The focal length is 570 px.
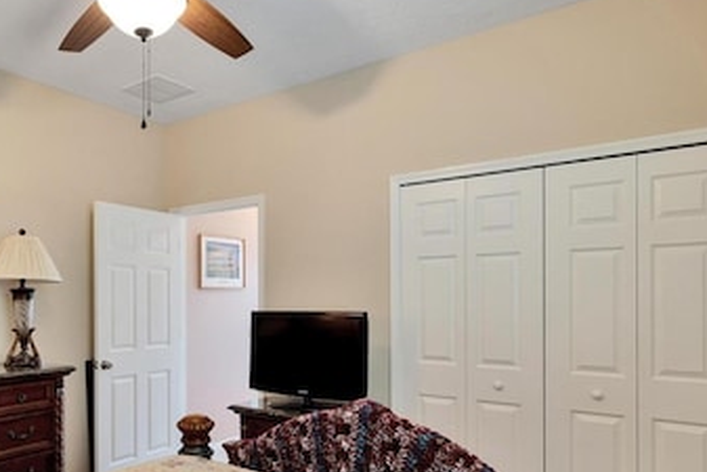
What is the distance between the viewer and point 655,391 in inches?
113

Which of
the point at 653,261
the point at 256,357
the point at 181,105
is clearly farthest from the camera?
the point at 181,105

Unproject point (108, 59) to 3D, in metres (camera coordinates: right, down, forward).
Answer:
(-1.48, -1.05, 3.37)

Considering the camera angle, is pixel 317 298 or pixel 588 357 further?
pixel 317 298

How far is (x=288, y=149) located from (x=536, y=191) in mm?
1619

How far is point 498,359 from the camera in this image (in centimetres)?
319

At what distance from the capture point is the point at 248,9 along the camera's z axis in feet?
9.74

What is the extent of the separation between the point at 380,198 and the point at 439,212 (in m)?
0.38

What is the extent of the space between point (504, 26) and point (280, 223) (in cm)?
171

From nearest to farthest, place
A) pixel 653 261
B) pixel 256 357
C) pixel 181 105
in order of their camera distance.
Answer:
pixel 653 261 → pixel 256 357 → pixel 181 105

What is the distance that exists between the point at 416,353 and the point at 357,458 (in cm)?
168

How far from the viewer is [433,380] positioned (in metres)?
3.33

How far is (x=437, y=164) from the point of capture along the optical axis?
3.50 m

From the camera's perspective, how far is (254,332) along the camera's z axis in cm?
358

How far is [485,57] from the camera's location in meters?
3.45

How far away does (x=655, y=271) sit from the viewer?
116 inches

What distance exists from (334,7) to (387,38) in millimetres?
481

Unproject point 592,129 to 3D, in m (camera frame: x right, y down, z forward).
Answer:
(1.11, -0.48, 3.16)

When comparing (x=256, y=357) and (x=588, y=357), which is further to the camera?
(x=256, y=357)

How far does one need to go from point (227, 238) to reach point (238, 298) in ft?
1.93

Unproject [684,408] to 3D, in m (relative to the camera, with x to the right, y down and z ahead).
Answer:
(1.44, 0.79, 2.81)

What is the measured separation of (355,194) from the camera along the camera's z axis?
12.3ft
